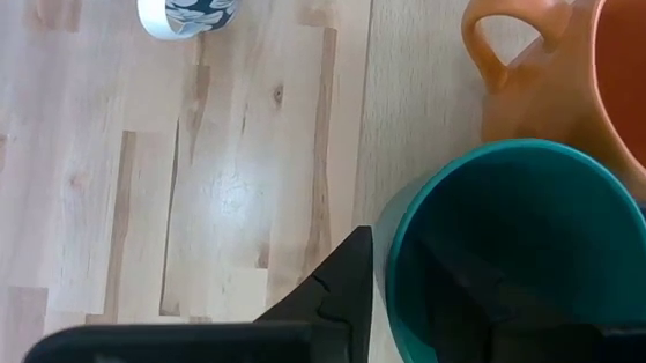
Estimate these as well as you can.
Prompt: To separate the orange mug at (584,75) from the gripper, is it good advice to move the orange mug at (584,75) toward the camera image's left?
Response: No.

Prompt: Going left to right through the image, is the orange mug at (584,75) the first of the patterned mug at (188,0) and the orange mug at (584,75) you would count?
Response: No.

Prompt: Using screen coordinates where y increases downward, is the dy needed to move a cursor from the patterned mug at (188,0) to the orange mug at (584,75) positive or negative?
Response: Positive.

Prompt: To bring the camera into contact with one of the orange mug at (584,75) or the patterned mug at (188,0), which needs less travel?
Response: The orange mug.

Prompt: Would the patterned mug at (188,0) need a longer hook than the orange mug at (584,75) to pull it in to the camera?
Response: Yes.

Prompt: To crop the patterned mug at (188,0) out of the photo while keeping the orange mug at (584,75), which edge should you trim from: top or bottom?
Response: Top.

